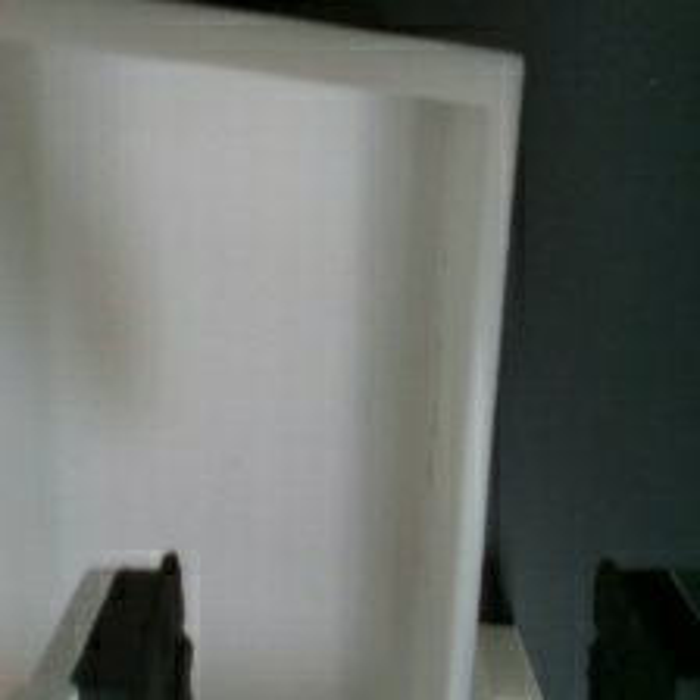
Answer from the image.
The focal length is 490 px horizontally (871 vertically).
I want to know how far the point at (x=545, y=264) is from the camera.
about 0.200 m
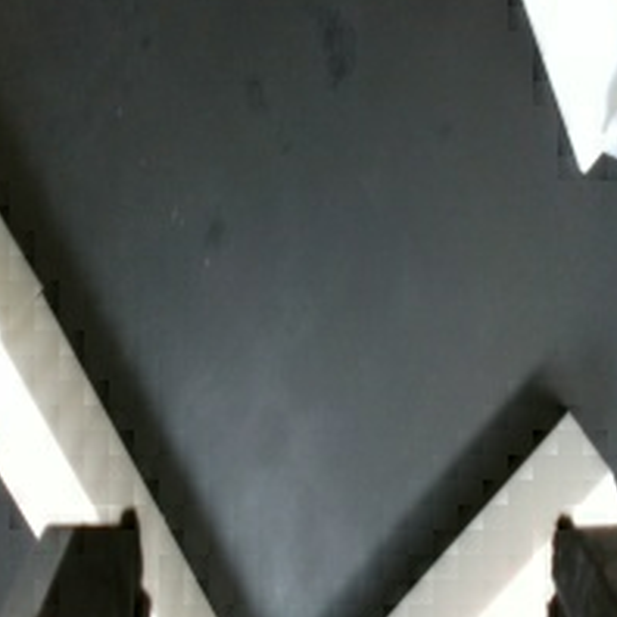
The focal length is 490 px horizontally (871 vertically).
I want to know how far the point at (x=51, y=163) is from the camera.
about 0.183 m
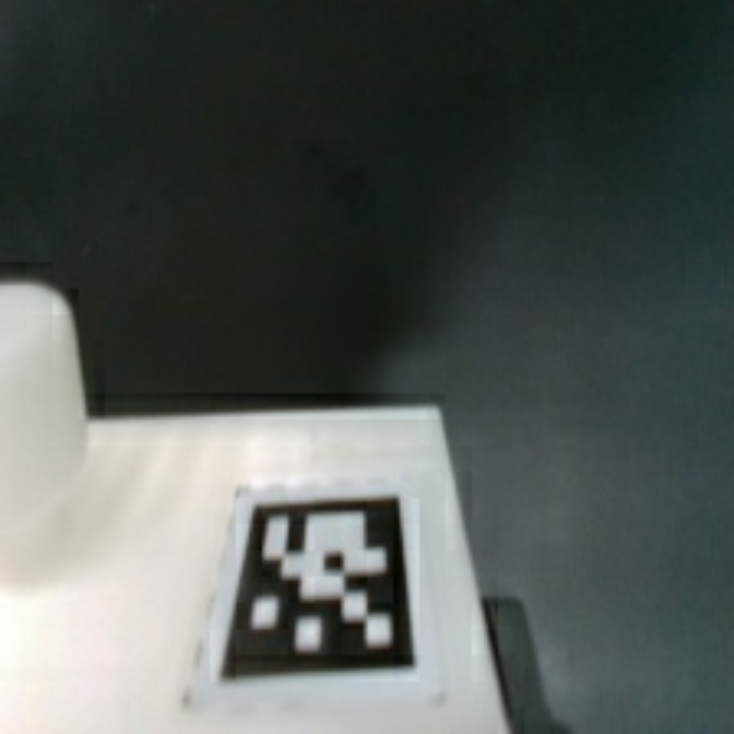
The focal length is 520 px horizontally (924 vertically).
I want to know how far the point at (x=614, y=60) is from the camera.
about 0.100 m
